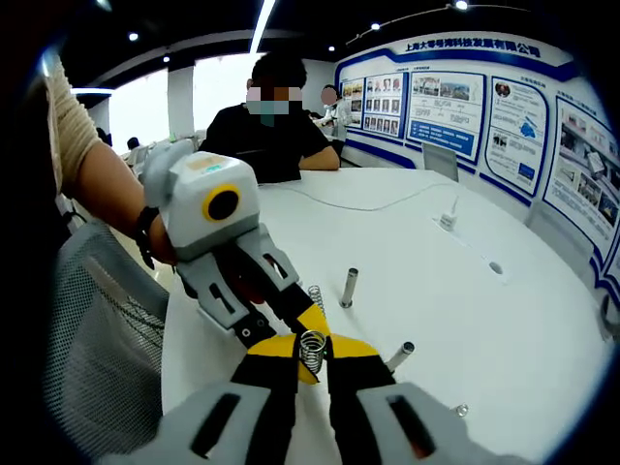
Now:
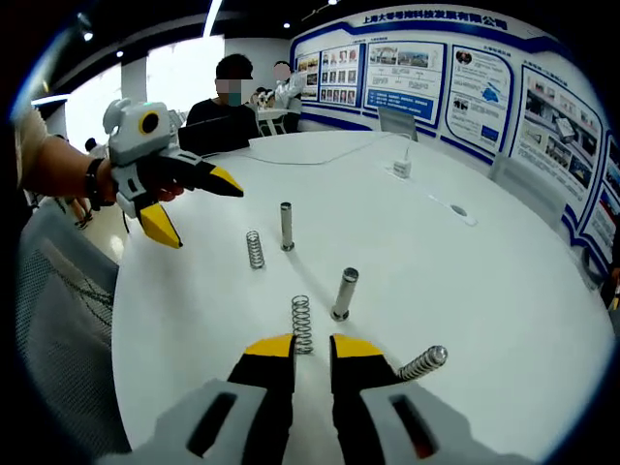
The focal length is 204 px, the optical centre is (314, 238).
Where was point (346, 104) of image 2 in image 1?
[389, 134]
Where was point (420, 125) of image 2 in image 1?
[461, 161]
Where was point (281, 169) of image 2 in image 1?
[335, 212]
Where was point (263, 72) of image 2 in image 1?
[309, 95]
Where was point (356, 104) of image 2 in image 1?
[399, 135]
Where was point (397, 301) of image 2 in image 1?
[435, 360]
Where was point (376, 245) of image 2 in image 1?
[423, 306]
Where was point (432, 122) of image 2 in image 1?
[472, 158]
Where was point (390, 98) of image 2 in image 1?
[433, 131]
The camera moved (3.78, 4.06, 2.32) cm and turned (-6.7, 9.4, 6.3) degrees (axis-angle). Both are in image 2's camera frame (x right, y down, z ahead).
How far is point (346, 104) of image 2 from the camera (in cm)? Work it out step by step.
Match in image 1: (389, 134)
Lens distortion: too large to triangulate
Depth ≈ 273.3 cm
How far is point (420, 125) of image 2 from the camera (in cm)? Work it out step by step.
Match in image 1: (461, 161)
Lens distortion: too large to triangulate
Depth ≈ 184.1 cm
